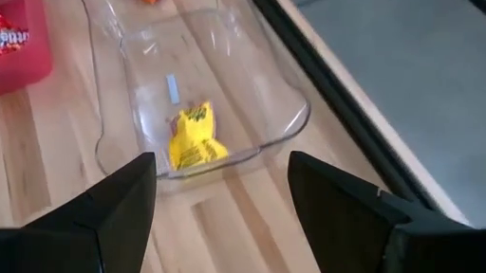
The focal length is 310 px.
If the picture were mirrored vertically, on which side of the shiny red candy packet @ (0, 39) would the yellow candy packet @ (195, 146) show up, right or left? right
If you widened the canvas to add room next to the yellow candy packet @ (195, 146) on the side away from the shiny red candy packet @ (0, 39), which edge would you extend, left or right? right
